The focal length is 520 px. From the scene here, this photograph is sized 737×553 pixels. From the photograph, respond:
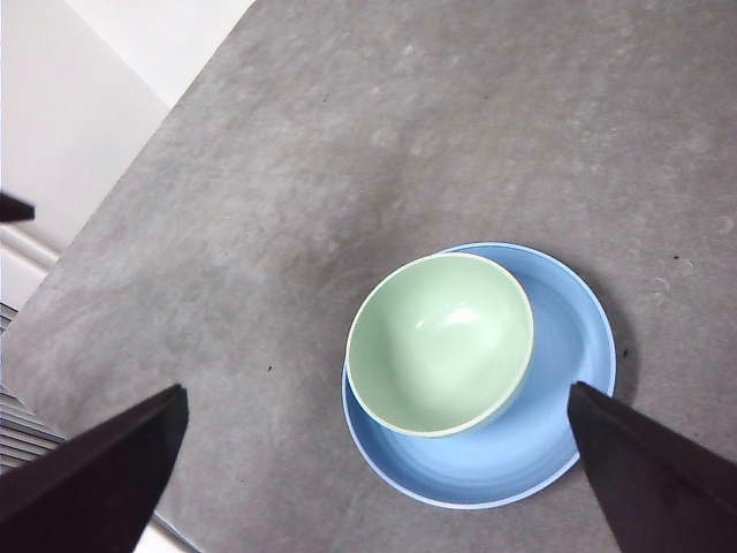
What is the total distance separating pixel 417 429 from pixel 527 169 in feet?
0.862

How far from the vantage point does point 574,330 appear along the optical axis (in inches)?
14.65

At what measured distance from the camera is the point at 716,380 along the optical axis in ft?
1.054

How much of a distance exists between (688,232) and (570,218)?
0.084 metres

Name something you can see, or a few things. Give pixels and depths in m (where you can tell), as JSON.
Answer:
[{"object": "blue plate", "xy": [562, 393]}, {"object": "green bowl", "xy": [441, 342], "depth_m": 0.414}]

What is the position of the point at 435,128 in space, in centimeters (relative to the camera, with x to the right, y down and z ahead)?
(6.3, -15.8, 56.0)

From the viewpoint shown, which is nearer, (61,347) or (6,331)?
(61,347)

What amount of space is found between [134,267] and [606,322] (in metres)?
0.577

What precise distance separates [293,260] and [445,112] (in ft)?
0.758

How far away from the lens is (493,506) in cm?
31.5

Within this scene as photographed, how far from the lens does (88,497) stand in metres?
0.088

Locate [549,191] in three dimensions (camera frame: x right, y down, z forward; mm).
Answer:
(149, -72, 451)

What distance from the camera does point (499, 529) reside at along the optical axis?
1.095 ft

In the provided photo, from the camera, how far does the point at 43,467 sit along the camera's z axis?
0.277 ft

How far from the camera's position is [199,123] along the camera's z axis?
80.8cm

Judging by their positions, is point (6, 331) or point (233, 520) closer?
point (233, 520)

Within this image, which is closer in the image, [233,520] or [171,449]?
[171,449]

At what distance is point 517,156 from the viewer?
1.601 feet
